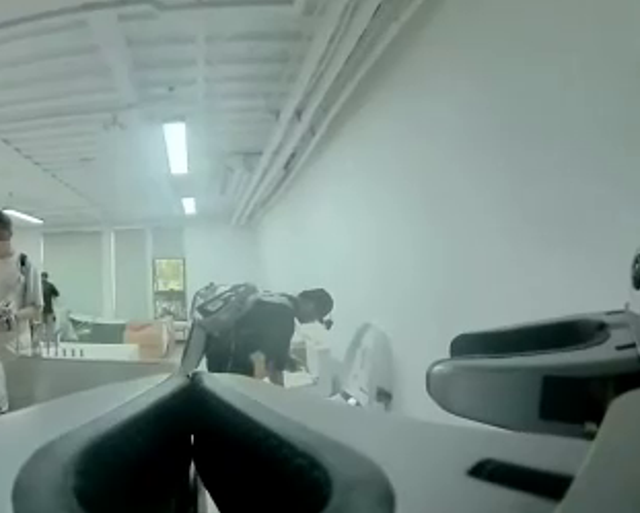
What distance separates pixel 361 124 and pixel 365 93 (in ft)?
0.781

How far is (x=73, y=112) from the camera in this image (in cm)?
197.1

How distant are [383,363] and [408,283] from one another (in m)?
0.661

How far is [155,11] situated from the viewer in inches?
42.70

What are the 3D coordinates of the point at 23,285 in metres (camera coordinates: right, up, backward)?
(-1.795, -0.242, -1.351)

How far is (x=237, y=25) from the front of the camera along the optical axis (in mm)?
1669

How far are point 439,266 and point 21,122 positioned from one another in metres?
3.576

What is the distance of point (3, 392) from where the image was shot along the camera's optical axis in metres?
0.356

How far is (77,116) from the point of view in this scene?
6.635 feet

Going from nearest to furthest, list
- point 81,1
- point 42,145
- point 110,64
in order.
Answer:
point 81,1 → point 110,64 → point 42,145

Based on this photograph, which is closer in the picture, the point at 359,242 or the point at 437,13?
the point at 437,13

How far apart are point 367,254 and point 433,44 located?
4.936 ft

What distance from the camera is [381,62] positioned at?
80.05 inches

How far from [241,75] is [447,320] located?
223.0cm

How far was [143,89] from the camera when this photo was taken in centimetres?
202.2

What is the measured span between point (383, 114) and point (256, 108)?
4.277ft

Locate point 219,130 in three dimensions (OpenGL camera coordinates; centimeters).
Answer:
(-103.0, 138.6, -312.1)

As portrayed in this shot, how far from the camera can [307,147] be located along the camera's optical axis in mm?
3147

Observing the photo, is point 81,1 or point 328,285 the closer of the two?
point 81,1

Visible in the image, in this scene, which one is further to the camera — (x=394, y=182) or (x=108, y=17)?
(x=394, y=182)

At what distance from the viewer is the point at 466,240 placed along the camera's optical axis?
165.1 cm

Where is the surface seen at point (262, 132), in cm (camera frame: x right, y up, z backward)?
(-58.7, 140.0, -336.1)

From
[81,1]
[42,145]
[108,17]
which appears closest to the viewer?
[81,1]
